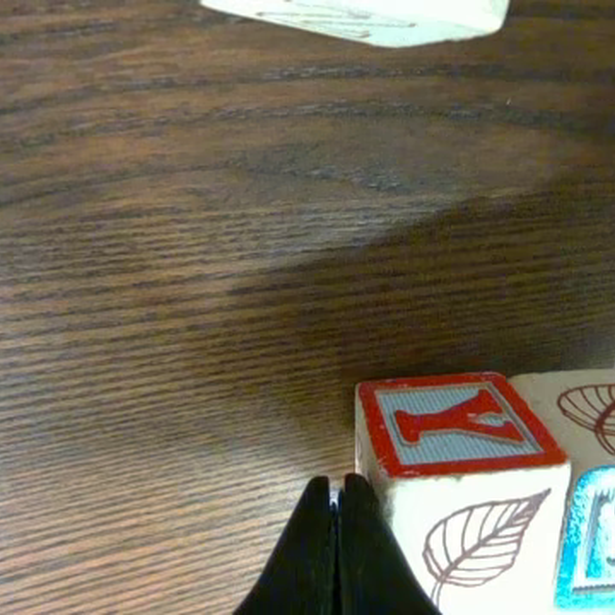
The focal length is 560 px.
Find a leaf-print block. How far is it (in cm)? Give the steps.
Location: (462, 458)
Edge pixels: (379, 497), (565, 490)
Apparent size = √((565 - 379)² + (497 - 490)²) = 186 px
Real size ≈ 2.9 cm
Distance = focal length · real size / apparent size = 560 · 2.9 / 186 = 8.7 cm
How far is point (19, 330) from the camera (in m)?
0.084
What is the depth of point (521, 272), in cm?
11.4
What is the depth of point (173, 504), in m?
0.104
